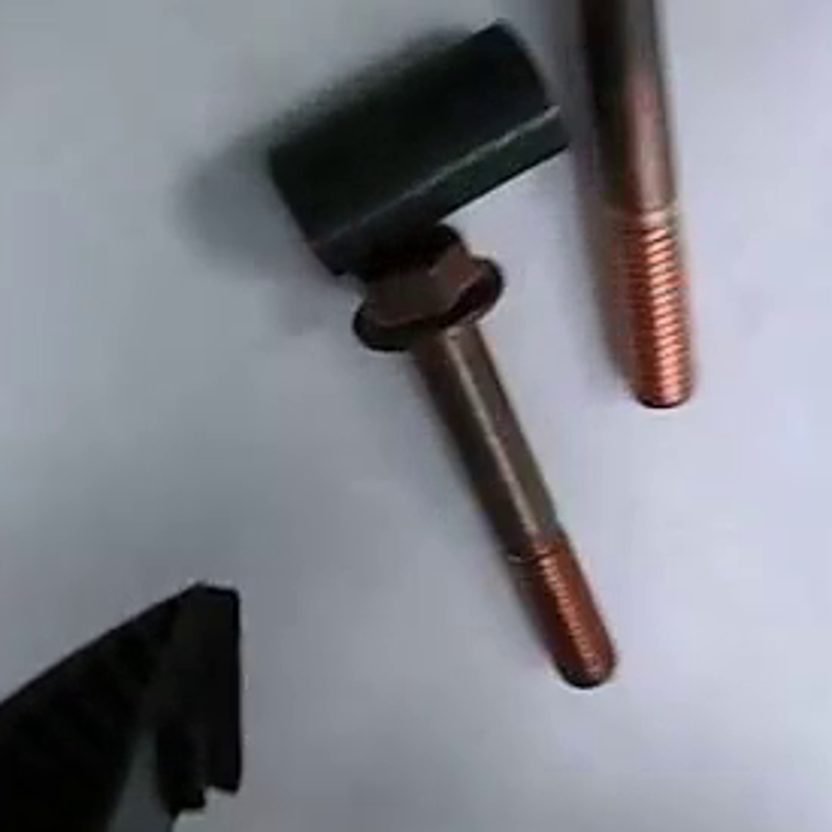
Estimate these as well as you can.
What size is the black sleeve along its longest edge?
1.4 inches.

